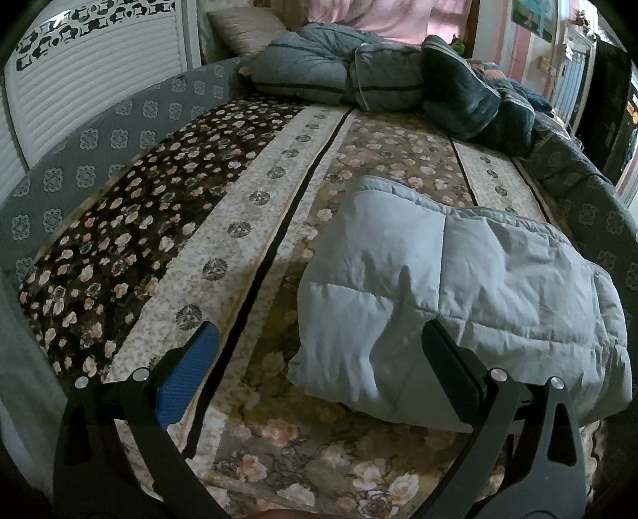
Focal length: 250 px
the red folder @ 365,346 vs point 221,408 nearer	Not in frame
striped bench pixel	Can't see any striped bench
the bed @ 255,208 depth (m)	0.468
